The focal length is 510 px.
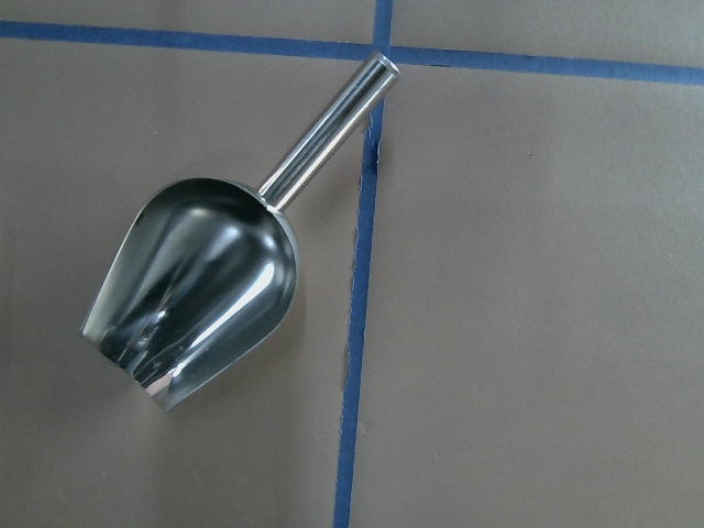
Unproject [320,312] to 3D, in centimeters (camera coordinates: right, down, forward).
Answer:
(-2.0, 3.1, 31.6)

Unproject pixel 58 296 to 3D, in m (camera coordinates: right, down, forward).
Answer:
(-0.185, 0.021, 0.320)

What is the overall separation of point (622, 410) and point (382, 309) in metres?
0.161

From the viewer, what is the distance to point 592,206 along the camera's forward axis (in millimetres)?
308

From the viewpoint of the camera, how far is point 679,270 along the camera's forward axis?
1.012ft

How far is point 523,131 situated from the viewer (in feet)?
1.004

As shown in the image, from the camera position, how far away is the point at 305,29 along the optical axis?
30.6cm

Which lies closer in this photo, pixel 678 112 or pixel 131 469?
pixel 678 112

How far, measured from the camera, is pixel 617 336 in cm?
31.2

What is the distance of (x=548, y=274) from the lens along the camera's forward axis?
31.1cm

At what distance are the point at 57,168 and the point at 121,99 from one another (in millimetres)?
59

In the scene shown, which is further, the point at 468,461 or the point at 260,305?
the point at 468,461

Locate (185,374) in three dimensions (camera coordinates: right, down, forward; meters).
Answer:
(-0.098, 0.066, 0.298)

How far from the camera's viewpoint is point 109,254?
0.318m

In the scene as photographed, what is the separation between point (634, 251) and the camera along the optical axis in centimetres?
30.9

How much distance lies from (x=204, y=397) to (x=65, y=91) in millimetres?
208

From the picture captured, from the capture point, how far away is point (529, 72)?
0.998 ft

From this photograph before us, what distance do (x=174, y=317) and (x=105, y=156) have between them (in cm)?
11.2

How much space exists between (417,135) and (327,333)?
133 mm

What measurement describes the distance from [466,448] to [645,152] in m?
0.210
